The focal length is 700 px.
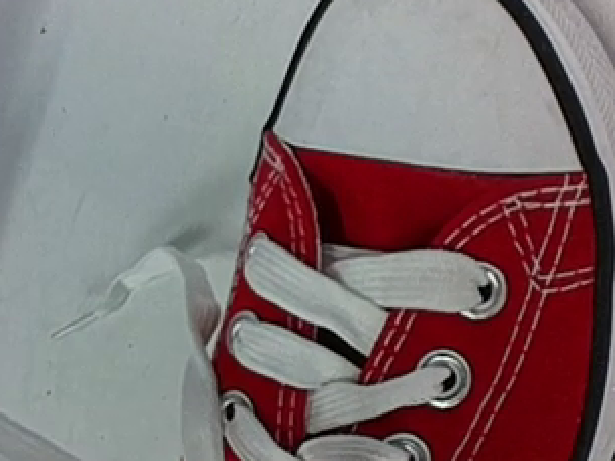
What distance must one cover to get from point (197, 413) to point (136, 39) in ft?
0.494

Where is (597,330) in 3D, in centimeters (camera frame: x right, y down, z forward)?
(5.1, 1.7, 11.5)

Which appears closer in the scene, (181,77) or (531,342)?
(531,342)

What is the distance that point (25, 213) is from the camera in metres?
0.262

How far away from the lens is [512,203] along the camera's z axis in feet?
0.383

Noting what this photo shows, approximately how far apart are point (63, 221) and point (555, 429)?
19.3cm

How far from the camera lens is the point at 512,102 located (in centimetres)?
11.9

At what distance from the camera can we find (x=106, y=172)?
0.237 m

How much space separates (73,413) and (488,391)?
16.7 centimetres

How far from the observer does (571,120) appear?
116 millimetres

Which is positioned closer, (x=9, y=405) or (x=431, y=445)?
(x=431, y=445)

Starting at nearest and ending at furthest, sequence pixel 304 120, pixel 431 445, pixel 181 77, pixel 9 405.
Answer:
pixel 431 445 → pixel 304 120 → pixel 181 77 → pixel 9 405

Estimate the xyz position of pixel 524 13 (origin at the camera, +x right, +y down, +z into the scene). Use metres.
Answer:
(0.040, -0.039, 0.119)

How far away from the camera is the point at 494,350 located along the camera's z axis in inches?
4.53

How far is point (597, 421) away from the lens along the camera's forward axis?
116mm

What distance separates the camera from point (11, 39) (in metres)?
0.288

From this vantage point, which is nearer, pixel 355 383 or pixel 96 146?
pixel 355 383

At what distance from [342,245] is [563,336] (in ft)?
0.149

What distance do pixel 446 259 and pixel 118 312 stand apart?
0.140 m

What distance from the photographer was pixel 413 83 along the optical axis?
12.7 cm

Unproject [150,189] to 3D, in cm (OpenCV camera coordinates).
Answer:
(-5.1, -1.4, 22.4)

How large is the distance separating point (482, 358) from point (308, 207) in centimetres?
4.4

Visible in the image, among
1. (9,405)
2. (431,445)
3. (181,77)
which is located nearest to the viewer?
(431,445)
